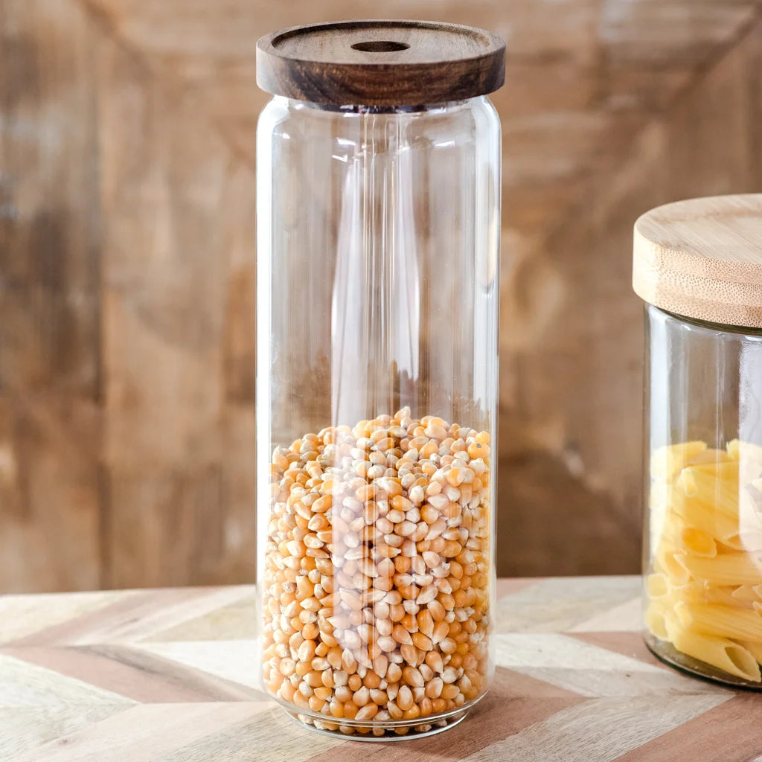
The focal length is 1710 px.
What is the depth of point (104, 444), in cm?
99.3
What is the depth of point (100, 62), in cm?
92.0
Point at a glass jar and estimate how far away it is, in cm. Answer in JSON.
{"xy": [379, 374], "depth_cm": 70.1}
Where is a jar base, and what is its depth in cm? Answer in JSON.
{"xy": [376, 728], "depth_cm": 71.0}
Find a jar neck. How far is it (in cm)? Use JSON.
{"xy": [379, 109], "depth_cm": 65.4}
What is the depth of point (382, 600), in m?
0.691
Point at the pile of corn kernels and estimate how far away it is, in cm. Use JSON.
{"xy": [379, 574], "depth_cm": 68.9}
